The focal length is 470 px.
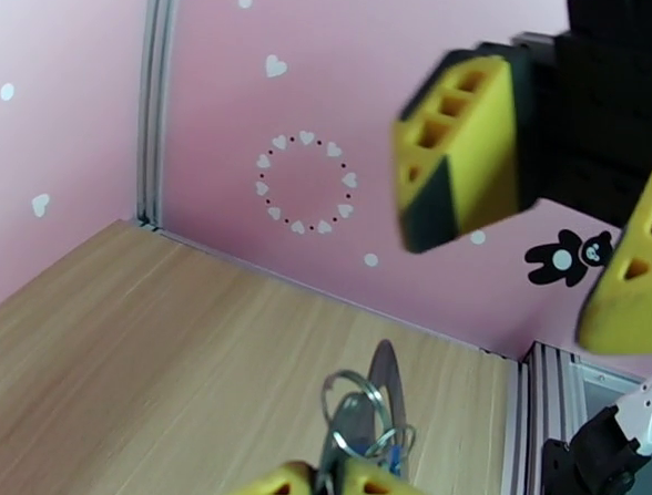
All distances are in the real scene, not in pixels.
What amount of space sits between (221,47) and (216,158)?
0.621ft

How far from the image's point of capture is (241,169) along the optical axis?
0.750m

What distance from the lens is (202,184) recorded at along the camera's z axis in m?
0.786

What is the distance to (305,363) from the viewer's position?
0.576 meters

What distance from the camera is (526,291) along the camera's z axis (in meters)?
0.680

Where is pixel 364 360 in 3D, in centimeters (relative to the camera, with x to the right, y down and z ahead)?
(5.0, 14.8, 59.8)

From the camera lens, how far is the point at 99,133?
2.144 ft

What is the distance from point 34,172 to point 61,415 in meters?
0.339

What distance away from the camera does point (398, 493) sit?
7.4 cm

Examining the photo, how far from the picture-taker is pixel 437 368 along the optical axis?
611mm

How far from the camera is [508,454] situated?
1.634ft

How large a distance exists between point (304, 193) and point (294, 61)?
20.8 centimetres

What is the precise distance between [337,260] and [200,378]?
0.325 metres

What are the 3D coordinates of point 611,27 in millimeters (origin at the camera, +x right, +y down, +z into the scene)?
(90, -70, 111)

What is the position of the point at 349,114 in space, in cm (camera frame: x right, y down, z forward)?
(3.5, -19.2, 65.5)

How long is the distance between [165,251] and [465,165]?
2.188 feet

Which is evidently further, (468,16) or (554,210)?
(554,210)

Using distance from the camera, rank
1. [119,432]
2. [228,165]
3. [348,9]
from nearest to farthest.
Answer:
[119,432]
[348,9]
[228,165]

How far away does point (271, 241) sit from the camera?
79.1cm

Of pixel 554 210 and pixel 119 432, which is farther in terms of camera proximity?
pixel 554 210

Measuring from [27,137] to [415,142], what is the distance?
589 mm

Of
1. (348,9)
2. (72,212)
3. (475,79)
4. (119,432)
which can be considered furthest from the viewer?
(72,212)

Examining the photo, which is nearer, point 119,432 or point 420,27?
point 119,432
